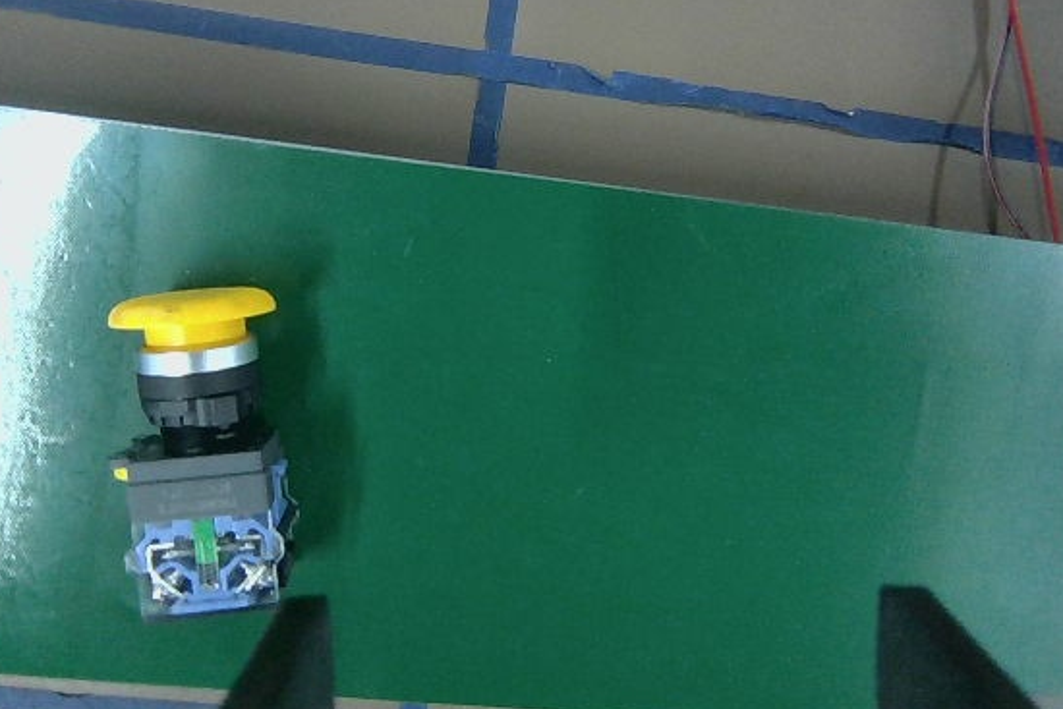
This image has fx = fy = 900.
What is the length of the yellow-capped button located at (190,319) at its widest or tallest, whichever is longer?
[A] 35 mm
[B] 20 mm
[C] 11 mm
A
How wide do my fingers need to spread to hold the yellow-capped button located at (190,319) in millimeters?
15 mm
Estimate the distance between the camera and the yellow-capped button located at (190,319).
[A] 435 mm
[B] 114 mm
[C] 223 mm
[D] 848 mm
C
